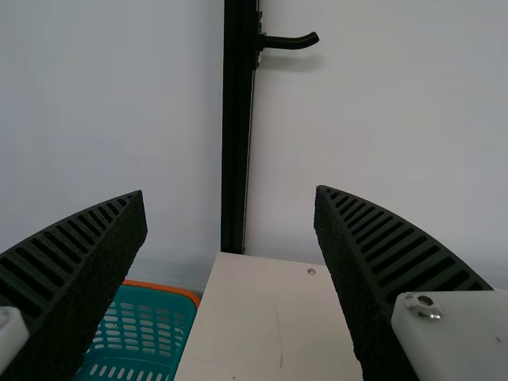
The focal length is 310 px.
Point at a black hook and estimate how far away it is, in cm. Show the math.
Pixel: (290, 42)
Opposite edges: (260, 42), (319, 40)
Size in pixels = √((319 − 260)² + (42 − 40)²) = 59 px
Physical size ≈ 7.8 cm
Depth = focal length × physical size ÷ size in pixels = 310 × 7.8 ÷ 59 = 41.0 cm
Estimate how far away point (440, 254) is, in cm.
8.2
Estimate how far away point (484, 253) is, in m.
0.575
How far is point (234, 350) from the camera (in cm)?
40.8
